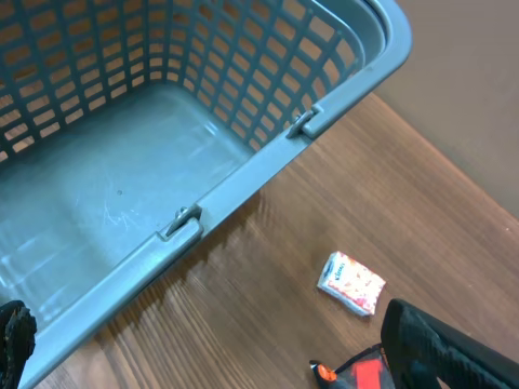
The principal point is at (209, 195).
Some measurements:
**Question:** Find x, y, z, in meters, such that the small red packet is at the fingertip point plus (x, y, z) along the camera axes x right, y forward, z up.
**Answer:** [0.179, 0.340, -0.075]

